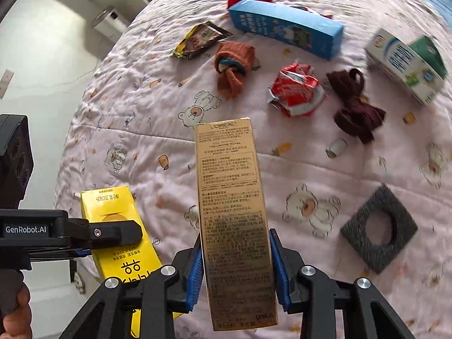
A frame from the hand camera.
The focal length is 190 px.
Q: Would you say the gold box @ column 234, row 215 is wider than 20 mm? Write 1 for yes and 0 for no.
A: 1
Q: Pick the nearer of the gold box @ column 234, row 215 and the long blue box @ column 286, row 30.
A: the gold box
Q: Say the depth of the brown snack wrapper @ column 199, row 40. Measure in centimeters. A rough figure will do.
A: 25 cm
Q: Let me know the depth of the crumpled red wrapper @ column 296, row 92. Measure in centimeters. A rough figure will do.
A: 15 cm
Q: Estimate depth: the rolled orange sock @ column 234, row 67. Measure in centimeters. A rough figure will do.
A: 20 cm
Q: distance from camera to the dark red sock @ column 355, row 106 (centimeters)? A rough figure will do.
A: 16 cm
